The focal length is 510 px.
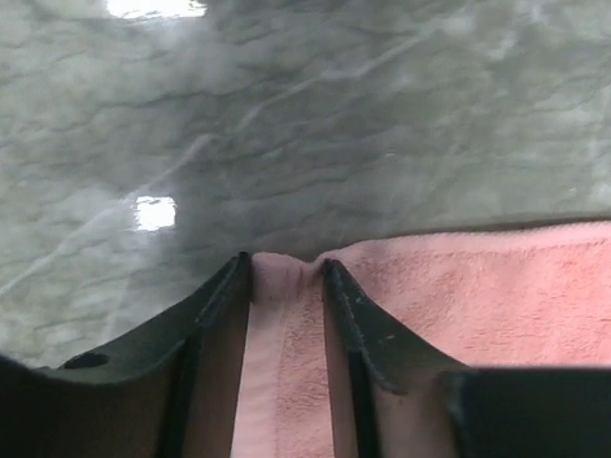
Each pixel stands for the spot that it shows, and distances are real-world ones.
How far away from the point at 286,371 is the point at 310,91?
9.3cm

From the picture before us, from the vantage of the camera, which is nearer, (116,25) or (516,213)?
(116,25)

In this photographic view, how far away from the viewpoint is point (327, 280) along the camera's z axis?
129 mm

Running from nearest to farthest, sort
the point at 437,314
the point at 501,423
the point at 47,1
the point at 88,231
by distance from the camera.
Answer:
1. the point at 501,423
2. the point at 47,1
3. the point at 88,231
4. the point at 437,314

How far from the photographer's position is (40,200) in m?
0.138

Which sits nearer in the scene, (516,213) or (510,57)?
(510,57)

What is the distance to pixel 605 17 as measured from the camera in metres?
0.132

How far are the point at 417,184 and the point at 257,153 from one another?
0.155 ft

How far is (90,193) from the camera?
13.9cm

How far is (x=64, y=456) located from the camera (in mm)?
43

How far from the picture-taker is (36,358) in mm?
160

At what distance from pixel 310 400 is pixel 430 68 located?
0.116 metres

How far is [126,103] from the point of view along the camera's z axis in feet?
0.424

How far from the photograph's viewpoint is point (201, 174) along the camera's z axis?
0.140 metres

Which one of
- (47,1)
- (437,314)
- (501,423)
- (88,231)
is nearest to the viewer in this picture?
(501,423)

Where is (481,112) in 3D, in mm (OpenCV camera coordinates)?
(49, -33, 140)

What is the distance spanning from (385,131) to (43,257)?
0.104 meters

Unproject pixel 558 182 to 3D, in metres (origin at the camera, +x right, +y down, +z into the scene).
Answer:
(0.076, -0.014, 0.152)

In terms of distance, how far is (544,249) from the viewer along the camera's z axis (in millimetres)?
161

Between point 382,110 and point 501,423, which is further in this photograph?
point 382,110

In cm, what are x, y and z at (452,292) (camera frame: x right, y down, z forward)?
(4.7, 2.0, 16.5)

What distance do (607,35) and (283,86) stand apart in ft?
0.293
